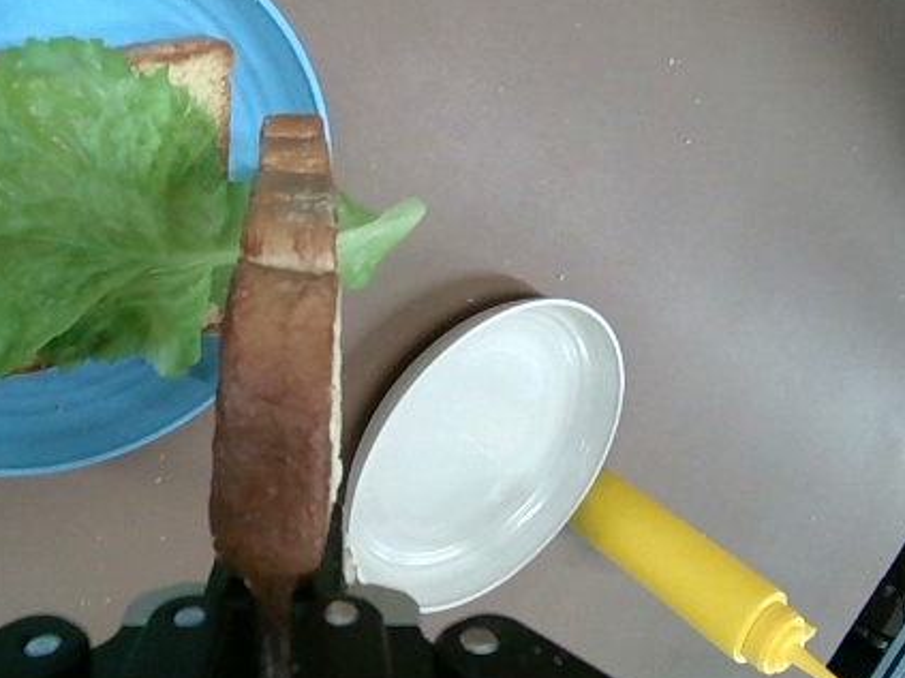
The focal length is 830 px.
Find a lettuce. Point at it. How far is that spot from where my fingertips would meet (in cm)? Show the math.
Where the fingertips would meet: at (284, 551), depth ≈ 16.4 cm
Lettuce: at (69, 208), depth ≈ 22.0 cm
Ahead = object depth - fingertip depth = 22.0 - 16.4 = 5.6 cm
Right of the fingertips ≈ -6.0 cm
Down from the fingertips ≈ -7.0 cm
Straight-line distance = sqrt(ahead^2 + right^2 + down^2) = sqrt(5.6^2 + (-6.0)^2 + (-7.0)^2) = 10.8 cm
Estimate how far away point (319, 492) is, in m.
0.121
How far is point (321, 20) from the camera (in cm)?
33.3
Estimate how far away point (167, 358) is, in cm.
22.4
